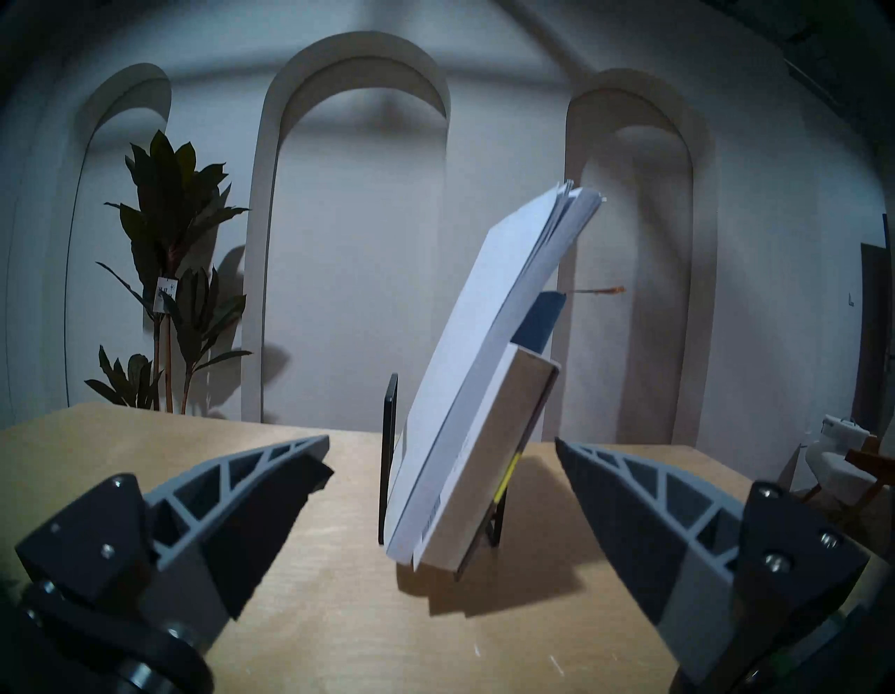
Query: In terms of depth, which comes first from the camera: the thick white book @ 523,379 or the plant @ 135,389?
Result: thick white book
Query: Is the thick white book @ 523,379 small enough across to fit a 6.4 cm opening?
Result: Yep.
